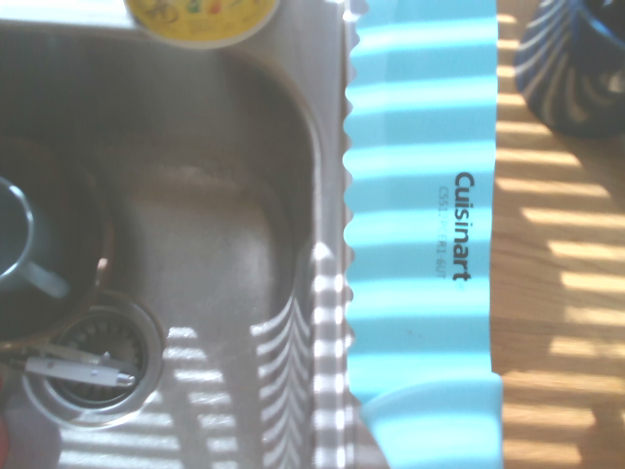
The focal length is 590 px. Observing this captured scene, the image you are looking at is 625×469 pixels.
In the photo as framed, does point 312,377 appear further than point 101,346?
No

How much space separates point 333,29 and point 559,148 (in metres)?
0.152

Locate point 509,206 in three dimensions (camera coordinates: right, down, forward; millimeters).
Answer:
(115, -17, 346)

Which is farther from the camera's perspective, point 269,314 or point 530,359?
point 269,314

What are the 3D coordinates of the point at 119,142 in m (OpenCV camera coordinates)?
(-0.173, -0.084, 0.534)

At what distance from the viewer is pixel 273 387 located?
0.494 metres

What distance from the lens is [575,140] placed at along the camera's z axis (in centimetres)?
35.6

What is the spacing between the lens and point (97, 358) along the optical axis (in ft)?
1.651

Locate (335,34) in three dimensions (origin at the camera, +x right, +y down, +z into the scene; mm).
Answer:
(14, -120, 354)

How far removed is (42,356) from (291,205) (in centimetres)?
24.2

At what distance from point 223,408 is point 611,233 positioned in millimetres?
322

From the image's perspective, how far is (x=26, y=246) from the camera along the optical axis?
42.2 cm

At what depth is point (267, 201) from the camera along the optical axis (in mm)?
528

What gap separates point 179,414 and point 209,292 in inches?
4.05

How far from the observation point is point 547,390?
1.067 feet

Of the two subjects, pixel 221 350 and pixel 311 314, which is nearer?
pixel 311 314

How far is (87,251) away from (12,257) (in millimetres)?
62

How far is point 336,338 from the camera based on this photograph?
320 millimetres

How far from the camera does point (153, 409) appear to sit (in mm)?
491

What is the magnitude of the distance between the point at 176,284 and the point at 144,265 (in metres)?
0.033

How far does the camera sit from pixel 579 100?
1.076 ft
